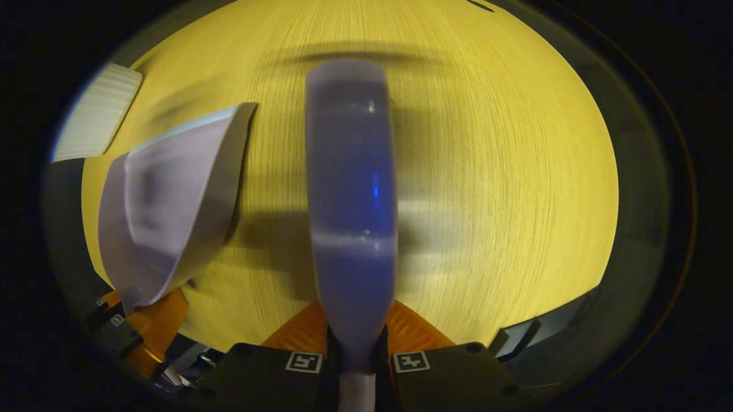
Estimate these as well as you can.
the spot at <282, 161> camera distance (centimeters) = 12.6
range to the spot at <508, 161> (centimeters) = 12.2
the spot at <402, 274> distance to camera (centimeters) = 13.0
sensor-to-spot at <249, 309> distance (centimeters) = 13.7
range to the spot at <434, 211> (centimeters) = 12.6
point-to-point distance the spot at <282, 161>–the spot at <249, 309> (centimeters) = 14.2
